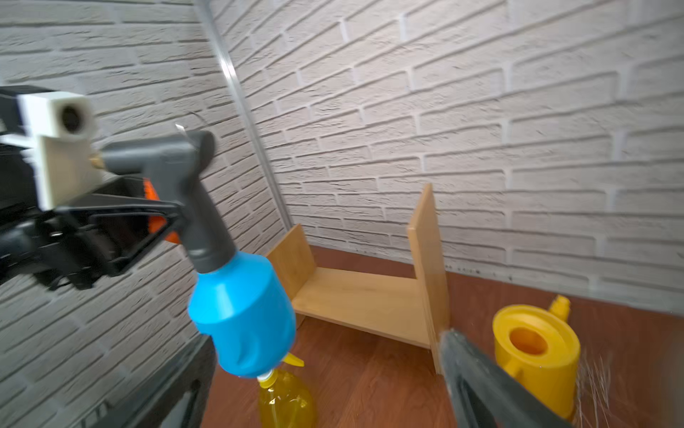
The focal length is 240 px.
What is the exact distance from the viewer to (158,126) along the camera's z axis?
0.699 m

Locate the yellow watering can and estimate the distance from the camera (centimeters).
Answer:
[536,344], 34.8 centimeters

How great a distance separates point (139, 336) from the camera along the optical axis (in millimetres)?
689

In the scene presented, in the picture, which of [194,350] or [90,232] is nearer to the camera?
[194,350]

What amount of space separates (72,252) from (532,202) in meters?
0.707

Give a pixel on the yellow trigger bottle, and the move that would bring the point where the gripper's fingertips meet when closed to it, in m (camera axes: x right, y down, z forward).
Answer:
[285, 400], offset (-0.076, 0.253, 0.315)

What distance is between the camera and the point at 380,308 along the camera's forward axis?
0.525m

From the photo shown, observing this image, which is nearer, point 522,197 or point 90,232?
point 90,232

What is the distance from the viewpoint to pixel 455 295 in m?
0.584

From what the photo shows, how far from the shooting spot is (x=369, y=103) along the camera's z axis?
61.6cm

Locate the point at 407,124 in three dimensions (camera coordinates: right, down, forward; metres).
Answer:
(0.190, -0.195, 0.586)

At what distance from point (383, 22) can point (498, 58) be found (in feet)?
0.786

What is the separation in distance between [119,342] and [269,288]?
70.2cm

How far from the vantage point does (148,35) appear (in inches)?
26.36

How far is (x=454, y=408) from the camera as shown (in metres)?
0.089

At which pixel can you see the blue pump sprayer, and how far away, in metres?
(241, 315), 0.235 metres

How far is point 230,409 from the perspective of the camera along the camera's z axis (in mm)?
514

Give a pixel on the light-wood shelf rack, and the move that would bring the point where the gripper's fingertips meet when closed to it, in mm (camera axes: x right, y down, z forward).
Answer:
(362, 300), offset (76, 145, 465)

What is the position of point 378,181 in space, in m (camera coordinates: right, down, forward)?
(0.145, -0.080, 0.711)

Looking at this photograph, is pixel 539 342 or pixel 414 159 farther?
pixel 414 159

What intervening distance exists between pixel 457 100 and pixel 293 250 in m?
0.500
